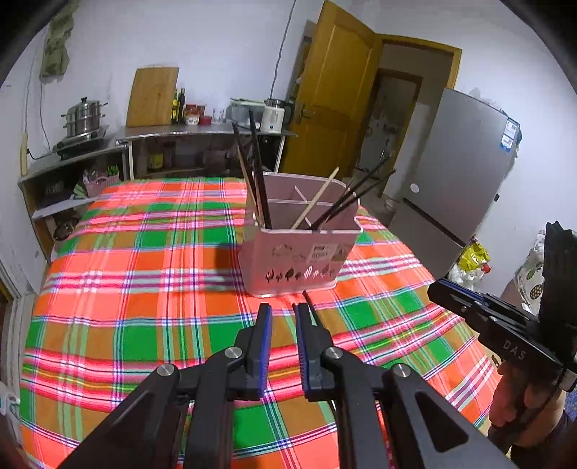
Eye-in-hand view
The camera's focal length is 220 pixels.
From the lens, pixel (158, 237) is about 33.4 centimetres away.
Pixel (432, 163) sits 97.0 centimetres from the camera.
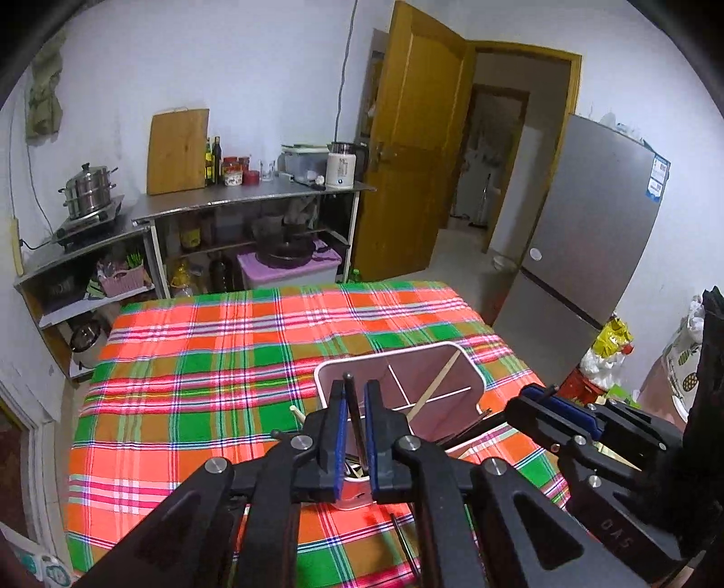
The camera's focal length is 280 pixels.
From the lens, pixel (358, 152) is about 122.8 centimetres away.
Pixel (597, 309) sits 83.3 centimetres from the camera.
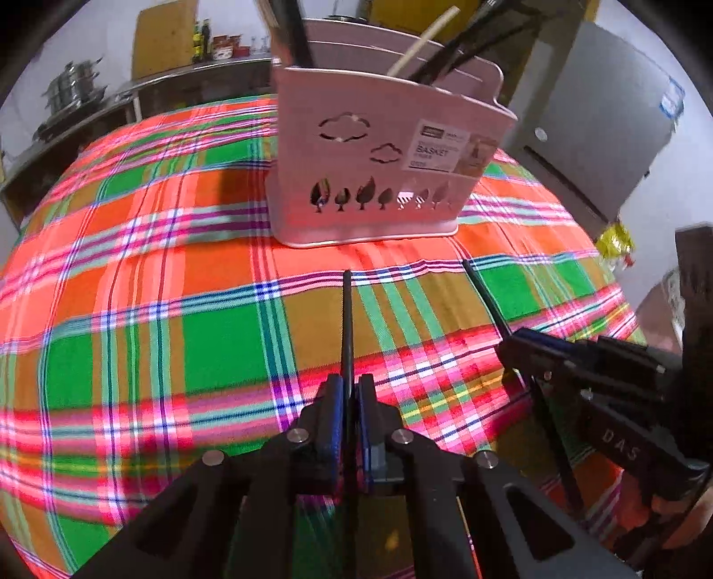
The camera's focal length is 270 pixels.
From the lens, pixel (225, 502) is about 5.3 centimetres away.
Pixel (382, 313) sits 15.2 centimetres from the camera.
